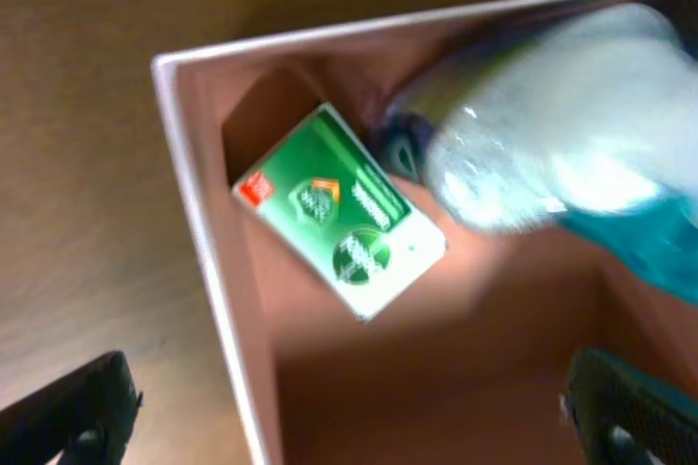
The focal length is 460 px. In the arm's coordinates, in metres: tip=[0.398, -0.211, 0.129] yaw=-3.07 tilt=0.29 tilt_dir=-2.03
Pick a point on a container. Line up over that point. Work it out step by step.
Container: pixel (422, 387)
Where the gripper would land: (319, 238)
Offset right in the image ~ 0.059 m
Offset up in the image ~ -0.097 m
Image right, in the arm's axes = (cos(yaw), sin(yaw)) = (cos(-3.07), sin(-3.07)) = (-0.997, -0.072)
Image up, in the arm's axes = (-sin(yaw), cos(yaw)) = (0.072, -0.997)
Move = offset right * image right + offset up * image up = 0.059 * (-0.997, -0.072) + (-0.097) * (0.072, -0.997) = (-0.066, 0.092) m
New position = tip + move = (0.398, -0.211) + (-0.066, 0.092) = (0.332, -0.119) m
Distance to move = sqrt((-0.066)**2 + 0.092**2) = 0.113 m
Lined up before moving (within 0.02 m)? 0.113 >= 0.02, so no
